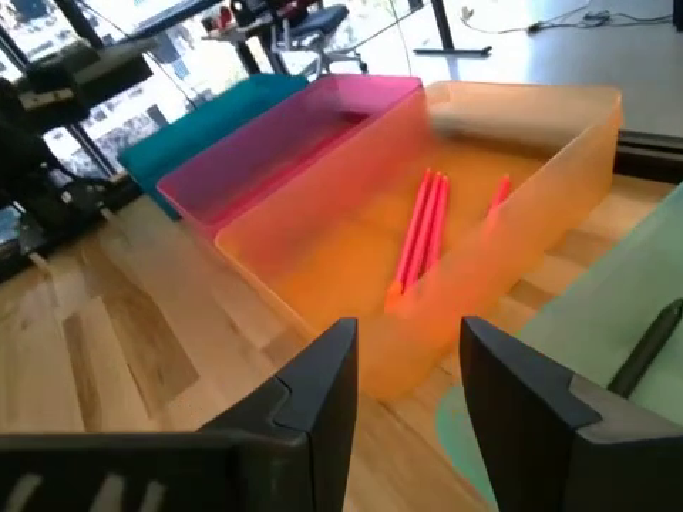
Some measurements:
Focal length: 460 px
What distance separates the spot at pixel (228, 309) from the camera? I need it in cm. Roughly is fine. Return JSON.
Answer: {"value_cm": 40}
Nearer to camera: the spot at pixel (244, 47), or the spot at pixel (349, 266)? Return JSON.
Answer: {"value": "spot at pixel (349, 266)"}
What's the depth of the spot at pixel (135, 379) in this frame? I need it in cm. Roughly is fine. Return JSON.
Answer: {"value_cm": 38}
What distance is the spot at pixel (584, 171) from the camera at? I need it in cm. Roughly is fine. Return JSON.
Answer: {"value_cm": 29}
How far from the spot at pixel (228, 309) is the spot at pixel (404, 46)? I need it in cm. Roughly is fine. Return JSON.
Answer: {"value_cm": 394}
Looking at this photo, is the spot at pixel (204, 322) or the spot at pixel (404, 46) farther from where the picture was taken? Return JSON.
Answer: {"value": "spot at pixel (404, 46)"}
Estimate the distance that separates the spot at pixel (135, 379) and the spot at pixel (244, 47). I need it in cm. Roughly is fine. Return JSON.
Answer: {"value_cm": 271}
